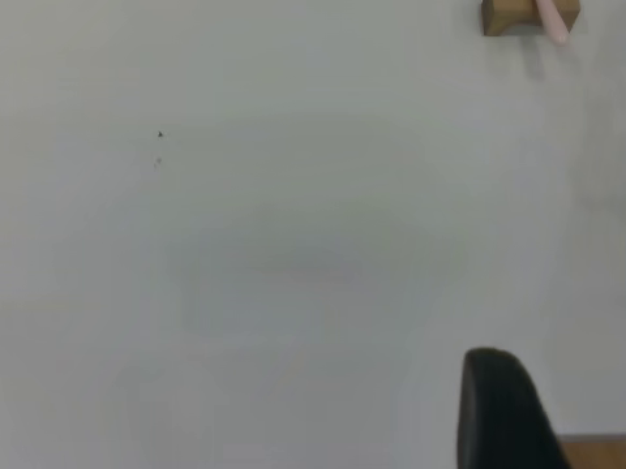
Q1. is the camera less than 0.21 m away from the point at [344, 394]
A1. no

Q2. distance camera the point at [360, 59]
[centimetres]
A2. 56.6

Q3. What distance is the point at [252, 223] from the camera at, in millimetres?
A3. 512

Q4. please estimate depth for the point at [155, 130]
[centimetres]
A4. 54.2

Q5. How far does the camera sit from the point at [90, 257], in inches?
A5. 19.8

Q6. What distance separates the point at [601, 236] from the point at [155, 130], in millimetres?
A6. 300

